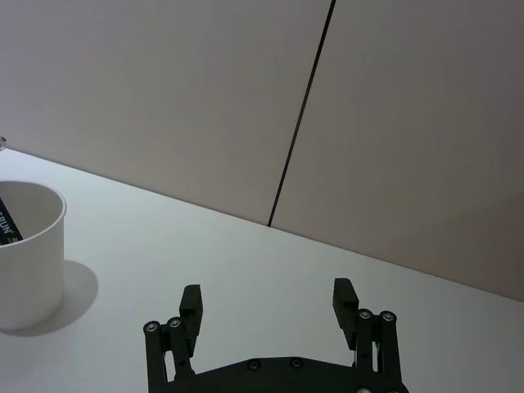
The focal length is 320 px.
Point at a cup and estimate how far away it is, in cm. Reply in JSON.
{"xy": [28, 255], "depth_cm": 24.1}
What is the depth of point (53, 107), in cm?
45.7
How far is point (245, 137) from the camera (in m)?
0.427
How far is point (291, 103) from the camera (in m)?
0.390
